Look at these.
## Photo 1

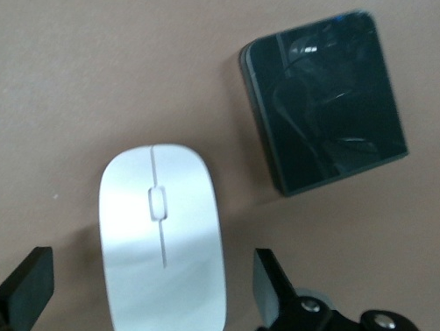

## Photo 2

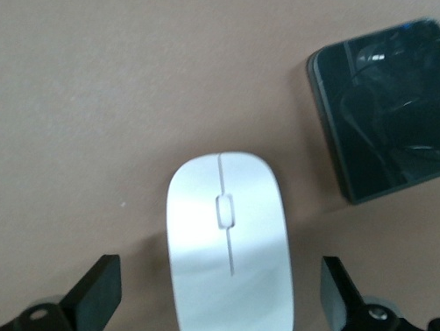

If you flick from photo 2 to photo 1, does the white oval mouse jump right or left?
left

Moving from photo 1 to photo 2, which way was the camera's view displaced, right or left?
left

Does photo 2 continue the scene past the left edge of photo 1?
yes

